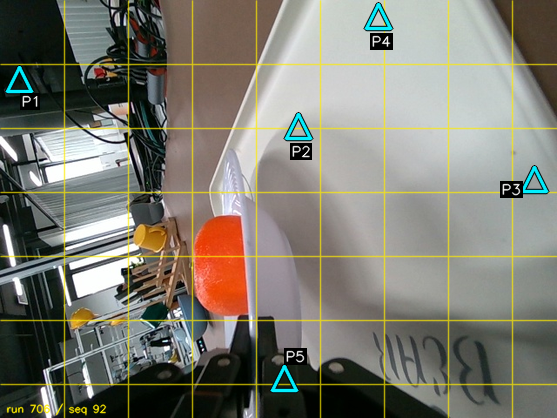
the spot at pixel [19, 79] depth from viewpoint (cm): 70.6
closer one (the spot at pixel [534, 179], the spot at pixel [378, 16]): spot at pixel [534, 179]
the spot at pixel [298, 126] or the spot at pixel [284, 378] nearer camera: spot at pixel [284, 378]
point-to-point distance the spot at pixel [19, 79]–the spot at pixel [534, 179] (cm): 91.3
